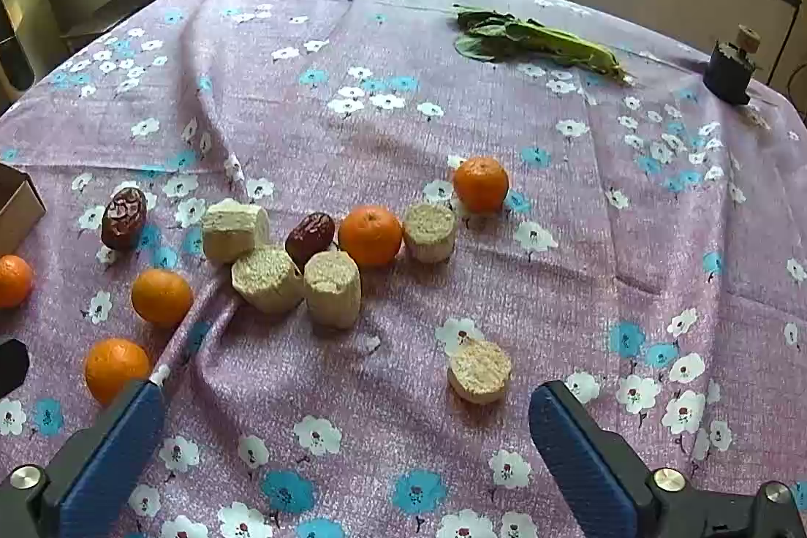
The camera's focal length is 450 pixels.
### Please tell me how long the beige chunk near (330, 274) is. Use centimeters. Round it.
4

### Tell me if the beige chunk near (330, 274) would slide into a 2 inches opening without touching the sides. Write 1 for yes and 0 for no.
1

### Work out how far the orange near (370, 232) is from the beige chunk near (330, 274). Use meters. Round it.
0.04

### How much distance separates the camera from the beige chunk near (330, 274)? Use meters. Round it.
0.21

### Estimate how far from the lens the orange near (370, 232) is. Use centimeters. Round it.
23

